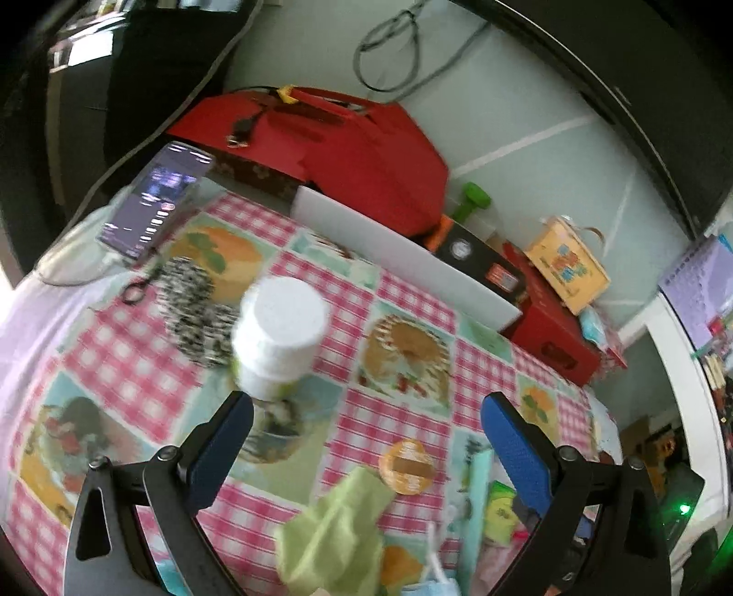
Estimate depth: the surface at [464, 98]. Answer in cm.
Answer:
The surface at [464, 98] lies at roughly 44.7 cm from the camera.
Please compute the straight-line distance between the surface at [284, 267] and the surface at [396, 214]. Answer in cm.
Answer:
The distance from the surface at [284, 267] to the surface at [396, 214] is 17.8 cm.
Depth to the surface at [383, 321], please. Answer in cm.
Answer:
In camera coordinates, the surface at [383, 321] has a depth of 32.2 cm.
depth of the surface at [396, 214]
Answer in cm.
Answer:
The surface at [396, 214] appears at a camera distance of 37.8 cm.
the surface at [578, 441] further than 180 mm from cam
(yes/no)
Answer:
Yes.
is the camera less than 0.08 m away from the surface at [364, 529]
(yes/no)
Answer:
No.
